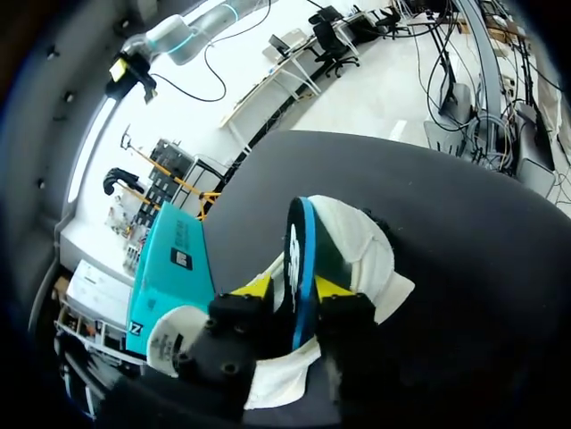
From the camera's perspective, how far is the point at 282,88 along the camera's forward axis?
2.803 meters

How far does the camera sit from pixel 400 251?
16.2cm

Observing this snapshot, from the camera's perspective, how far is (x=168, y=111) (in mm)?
2069

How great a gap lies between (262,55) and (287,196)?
10.632ft

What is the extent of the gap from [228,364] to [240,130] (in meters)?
3.189

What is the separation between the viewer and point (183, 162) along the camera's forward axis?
7.333 ft

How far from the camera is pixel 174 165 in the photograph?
217.4 centimetres

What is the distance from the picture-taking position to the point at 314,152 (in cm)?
35.5

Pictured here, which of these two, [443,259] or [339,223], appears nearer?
[339,223]

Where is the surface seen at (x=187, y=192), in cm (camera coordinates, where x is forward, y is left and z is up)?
(275.4, 166.8, 28.9)

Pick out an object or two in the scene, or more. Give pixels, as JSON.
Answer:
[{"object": "blue-edged insole", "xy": [302, 259]}]

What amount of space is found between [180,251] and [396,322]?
43.4 centimetres

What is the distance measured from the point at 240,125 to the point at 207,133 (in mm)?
567

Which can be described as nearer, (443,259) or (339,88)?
(443,259)

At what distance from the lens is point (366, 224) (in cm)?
10.8

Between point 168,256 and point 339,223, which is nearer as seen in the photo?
point 339,223

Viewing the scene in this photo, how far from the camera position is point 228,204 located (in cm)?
52.0

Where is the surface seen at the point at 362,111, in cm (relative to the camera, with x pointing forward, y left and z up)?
(158.1, -72.4, 98.0)
